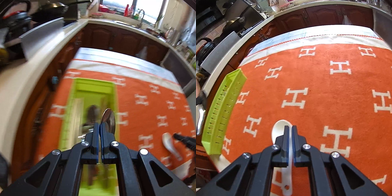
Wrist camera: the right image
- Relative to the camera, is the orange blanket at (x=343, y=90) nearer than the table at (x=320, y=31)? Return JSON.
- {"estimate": true}
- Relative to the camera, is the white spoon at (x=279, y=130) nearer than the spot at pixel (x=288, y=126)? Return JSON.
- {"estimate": false}
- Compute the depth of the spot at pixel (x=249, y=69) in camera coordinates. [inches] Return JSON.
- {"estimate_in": 13}
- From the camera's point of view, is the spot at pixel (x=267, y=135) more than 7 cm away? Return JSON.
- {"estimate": true}
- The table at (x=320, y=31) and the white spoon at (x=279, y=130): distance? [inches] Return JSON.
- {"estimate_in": 15}
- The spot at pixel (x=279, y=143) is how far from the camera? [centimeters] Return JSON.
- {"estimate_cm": 8}
